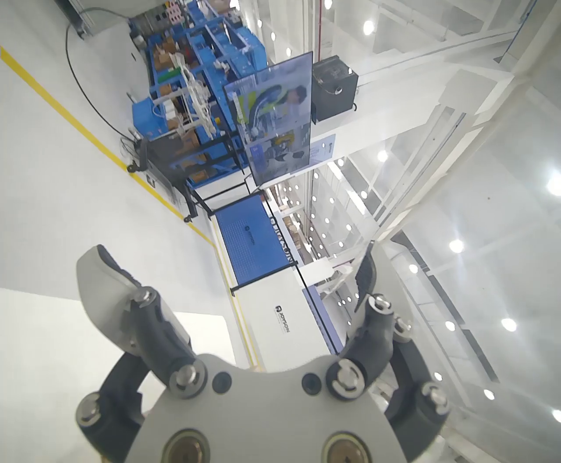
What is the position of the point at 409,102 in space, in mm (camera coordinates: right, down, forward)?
(2080, -1957, 2954)

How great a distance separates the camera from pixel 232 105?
6.210 feet

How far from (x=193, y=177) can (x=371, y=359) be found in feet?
10.41

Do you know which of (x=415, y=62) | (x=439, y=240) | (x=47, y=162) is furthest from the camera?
(x=439, y=240)

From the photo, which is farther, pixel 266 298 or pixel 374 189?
pixel 374 189

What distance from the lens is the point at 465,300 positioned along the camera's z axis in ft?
13.25

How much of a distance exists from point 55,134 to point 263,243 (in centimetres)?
273.9

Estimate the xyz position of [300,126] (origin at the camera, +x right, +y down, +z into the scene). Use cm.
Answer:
(37.0, -124.5, 236.9)

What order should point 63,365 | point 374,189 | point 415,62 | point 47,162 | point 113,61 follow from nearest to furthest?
1. point 63,365
2. point 47,162
3. point 113,61
4. point 415,62
5. point 374,189

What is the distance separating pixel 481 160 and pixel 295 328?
4063mm

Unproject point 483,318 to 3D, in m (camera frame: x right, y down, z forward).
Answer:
(4.135, 1.595, 3.729)

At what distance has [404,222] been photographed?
5.05m

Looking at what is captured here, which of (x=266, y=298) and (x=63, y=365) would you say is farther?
(x=266, y=298)

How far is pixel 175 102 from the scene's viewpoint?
2.65 m

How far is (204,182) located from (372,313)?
3247mm

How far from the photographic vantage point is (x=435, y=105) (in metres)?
3.19

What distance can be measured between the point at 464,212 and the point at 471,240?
52.3cm

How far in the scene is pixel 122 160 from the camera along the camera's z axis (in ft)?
5.79

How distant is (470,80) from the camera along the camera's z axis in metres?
2.37

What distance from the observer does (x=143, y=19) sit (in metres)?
3.28

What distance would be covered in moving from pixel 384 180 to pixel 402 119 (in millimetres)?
2026

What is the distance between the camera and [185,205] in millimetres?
2866

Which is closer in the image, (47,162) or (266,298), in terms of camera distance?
(47,162)
